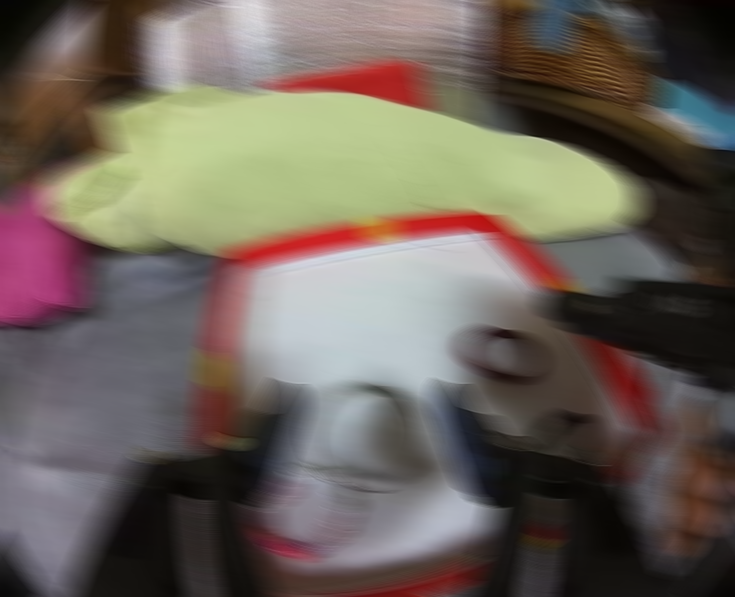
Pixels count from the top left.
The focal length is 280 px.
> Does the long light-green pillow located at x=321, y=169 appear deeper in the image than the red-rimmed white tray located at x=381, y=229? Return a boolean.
false
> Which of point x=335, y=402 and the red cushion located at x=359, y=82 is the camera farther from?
red cushion located at x=359, y=82
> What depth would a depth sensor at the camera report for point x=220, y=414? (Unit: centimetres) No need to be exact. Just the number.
15
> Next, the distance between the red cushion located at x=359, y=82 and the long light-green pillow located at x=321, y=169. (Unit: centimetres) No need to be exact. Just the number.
59
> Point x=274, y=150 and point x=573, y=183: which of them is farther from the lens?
point x=573, y=183
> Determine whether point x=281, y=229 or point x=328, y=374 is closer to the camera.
point x=328, y=374
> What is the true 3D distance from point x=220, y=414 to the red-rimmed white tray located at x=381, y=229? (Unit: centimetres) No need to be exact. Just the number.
21
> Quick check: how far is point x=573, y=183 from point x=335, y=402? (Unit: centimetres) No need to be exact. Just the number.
38
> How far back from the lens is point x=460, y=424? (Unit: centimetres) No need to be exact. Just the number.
9
